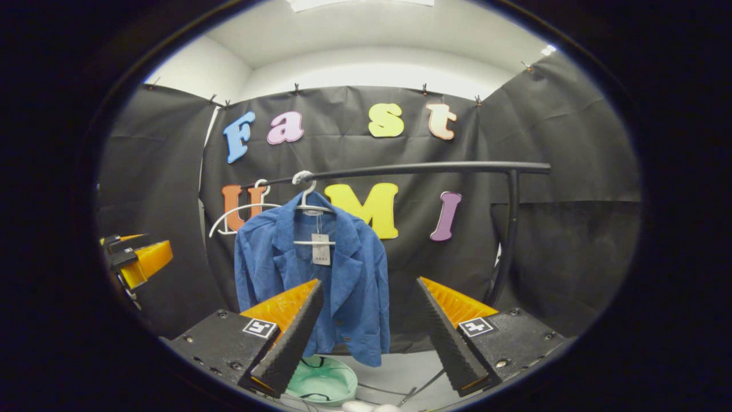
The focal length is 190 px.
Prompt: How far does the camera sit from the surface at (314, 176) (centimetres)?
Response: 40.0 centimetres.

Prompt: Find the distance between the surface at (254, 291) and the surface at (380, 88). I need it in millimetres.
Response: 1286 millimetres.

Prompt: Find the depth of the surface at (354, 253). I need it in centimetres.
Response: 43.6 centimetres.

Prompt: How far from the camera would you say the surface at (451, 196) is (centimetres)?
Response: 85.7 centimetres.

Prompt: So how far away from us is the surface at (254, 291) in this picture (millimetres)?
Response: 390 millimetres.

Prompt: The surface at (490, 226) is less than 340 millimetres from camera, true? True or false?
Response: False.

